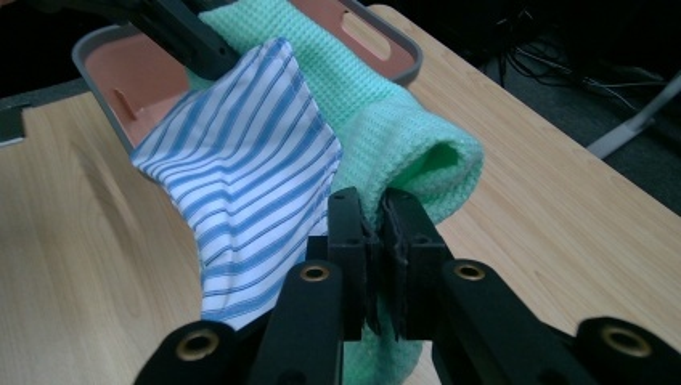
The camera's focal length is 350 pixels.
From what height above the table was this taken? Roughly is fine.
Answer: 28 cm
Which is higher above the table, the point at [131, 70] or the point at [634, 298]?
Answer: the point at [131, 70]
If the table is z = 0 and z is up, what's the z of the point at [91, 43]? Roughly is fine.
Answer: 9 cm
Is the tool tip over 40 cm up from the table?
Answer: no
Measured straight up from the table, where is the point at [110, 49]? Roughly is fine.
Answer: 8 cm
